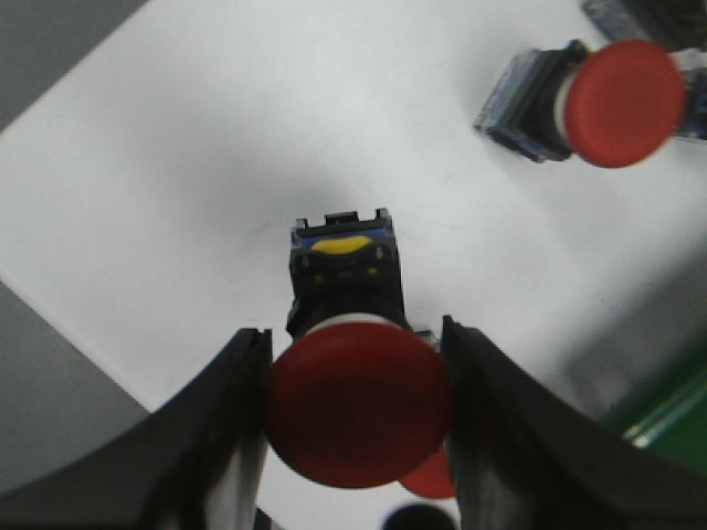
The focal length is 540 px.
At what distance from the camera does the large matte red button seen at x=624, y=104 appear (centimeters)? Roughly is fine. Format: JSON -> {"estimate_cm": 17}
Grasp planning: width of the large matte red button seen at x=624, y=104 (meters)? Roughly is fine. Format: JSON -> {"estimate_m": 0.04}
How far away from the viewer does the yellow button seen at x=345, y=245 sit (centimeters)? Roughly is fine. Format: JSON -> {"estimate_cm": 14}
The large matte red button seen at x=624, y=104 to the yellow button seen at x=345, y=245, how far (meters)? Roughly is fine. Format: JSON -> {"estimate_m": 0.10}
